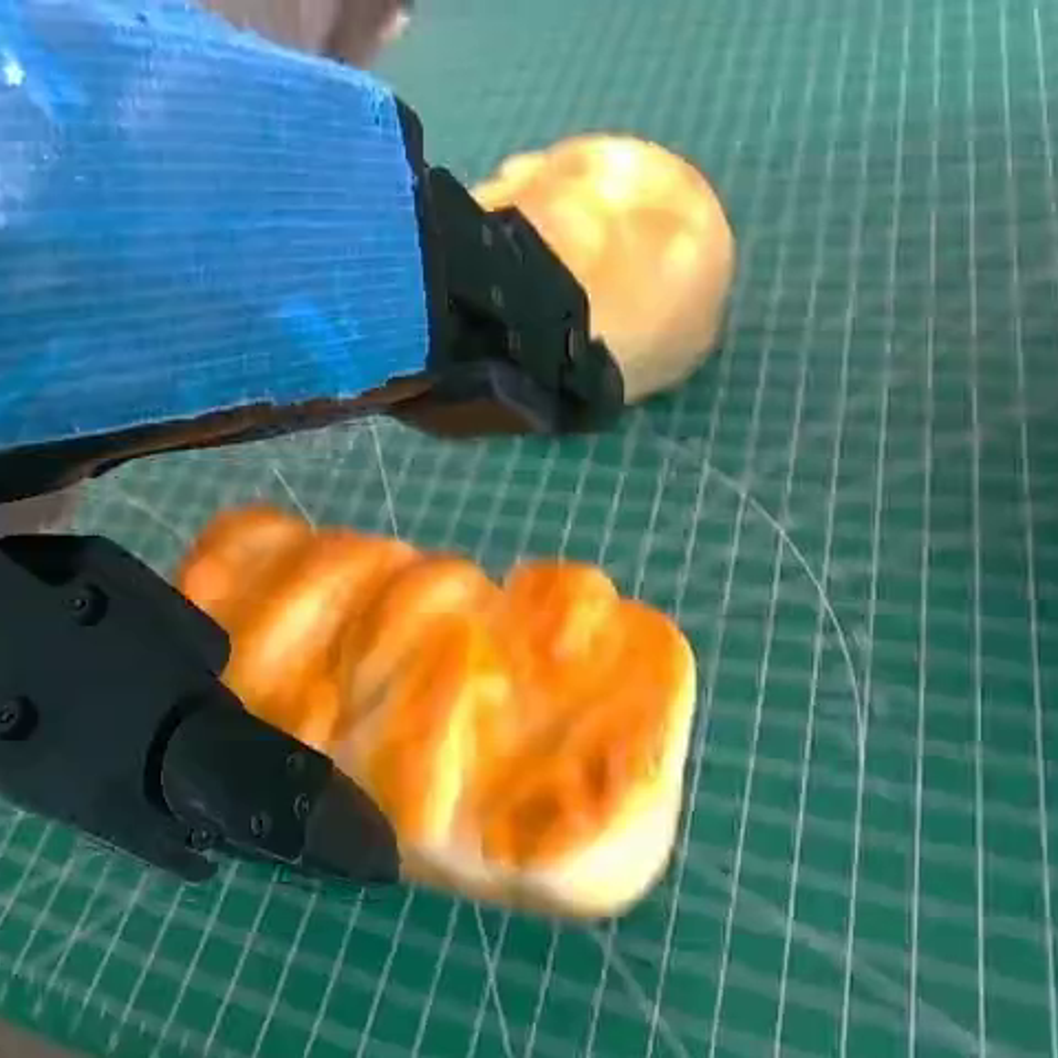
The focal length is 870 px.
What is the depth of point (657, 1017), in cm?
14.8
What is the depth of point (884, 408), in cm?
21.0
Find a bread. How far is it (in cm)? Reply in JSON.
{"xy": [624, 210], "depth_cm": 20.6}
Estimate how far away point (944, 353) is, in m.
0.215
